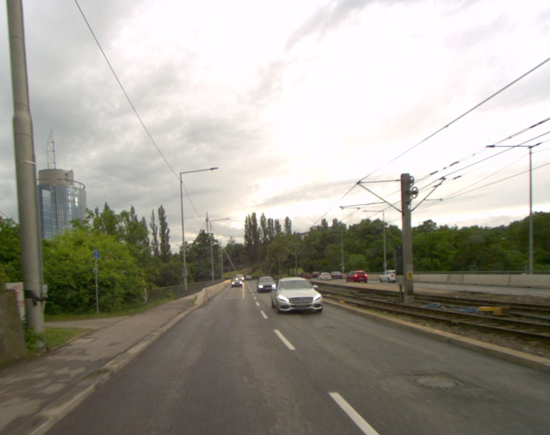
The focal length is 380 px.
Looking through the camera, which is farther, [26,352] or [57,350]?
[57,350]

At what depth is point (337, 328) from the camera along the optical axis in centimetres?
1126

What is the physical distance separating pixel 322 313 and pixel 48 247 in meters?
13.4

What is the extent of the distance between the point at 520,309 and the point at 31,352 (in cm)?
1574

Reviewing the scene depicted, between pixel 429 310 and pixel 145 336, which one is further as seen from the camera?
pixel 429 310

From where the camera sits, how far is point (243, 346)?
855cm

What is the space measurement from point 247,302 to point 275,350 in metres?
14.9

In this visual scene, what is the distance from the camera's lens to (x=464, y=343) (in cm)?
823

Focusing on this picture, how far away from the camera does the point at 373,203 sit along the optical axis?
814 inches

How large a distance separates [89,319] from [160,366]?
9.02 meters

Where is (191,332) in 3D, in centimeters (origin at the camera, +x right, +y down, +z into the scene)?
(-269, 358, 1118)

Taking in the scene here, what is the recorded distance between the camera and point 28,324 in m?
6.82

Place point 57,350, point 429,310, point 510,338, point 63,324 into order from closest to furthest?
1. point 57,350
2. point 510,338
3. point 63,324
4. point 429,310

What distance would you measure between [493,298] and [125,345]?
18792 mm

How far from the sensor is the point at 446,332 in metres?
10.8

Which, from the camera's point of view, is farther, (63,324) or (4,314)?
(63,324)

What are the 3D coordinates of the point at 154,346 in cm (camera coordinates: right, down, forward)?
(-310, 323, 880)

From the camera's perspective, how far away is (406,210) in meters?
20.4

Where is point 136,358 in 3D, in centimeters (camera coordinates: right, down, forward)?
(-296, 293, 721)

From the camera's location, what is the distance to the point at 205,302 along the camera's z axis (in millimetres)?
23418

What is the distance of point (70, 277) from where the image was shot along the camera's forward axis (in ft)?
46.9

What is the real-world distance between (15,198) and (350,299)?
787 inches

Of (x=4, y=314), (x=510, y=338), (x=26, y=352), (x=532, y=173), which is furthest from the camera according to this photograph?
(x=532, y=173)
